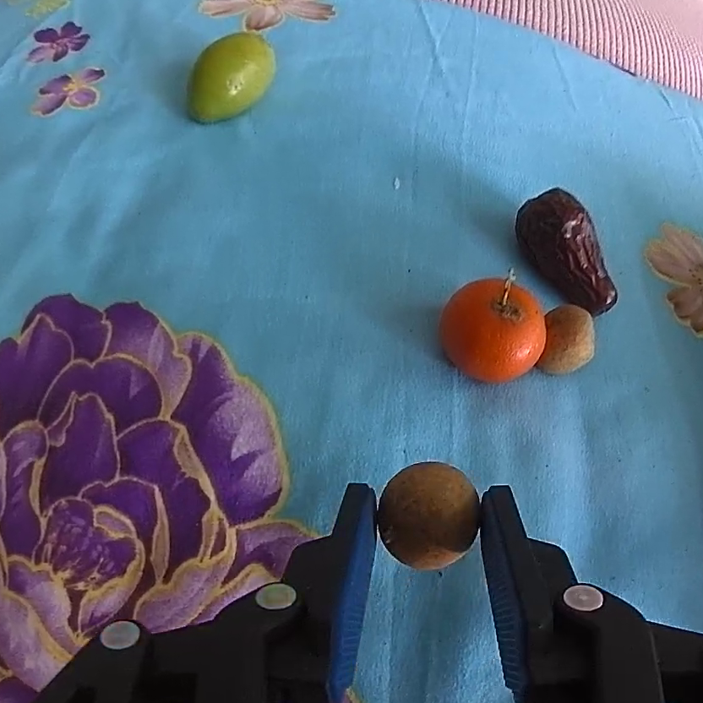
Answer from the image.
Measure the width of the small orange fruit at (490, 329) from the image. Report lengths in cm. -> 4 cm
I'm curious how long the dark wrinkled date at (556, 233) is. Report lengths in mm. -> 54 mm
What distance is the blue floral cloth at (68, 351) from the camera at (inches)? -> 6 in
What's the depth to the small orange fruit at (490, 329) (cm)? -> 16 cm
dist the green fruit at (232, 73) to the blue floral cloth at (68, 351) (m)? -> 0.14 m
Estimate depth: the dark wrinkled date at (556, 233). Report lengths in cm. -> 19 cm
